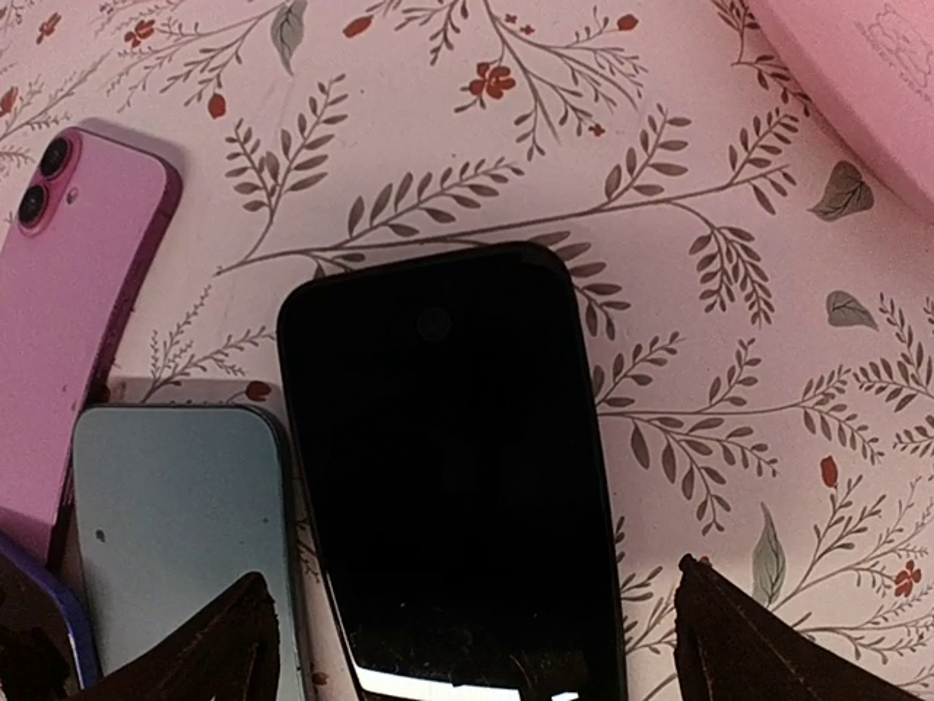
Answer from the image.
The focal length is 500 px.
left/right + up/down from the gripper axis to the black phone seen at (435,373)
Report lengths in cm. 1 to the left / 3 up
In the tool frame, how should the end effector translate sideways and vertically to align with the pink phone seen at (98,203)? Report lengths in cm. 12 to the left / 8 up
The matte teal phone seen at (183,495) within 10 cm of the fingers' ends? yes
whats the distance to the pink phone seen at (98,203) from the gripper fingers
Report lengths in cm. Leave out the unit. 15
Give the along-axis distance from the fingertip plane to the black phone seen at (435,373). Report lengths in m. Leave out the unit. 0.04
